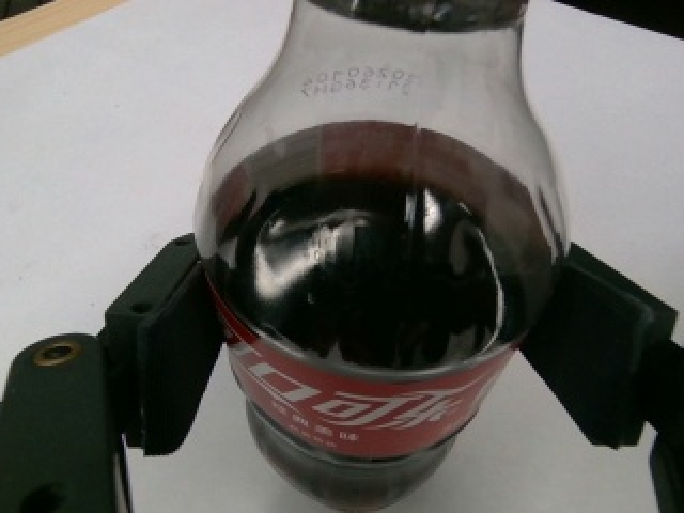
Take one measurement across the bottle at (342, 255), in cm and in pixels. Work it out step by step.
True span: about 6.4 cm
Opposite edges: (201, 255), (563, 255)
Apparent span = 563 - 201 = 362 px
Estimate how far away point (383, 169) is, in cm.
7.0
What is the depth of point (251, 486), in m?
0.165
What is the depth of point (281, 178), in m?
0.073
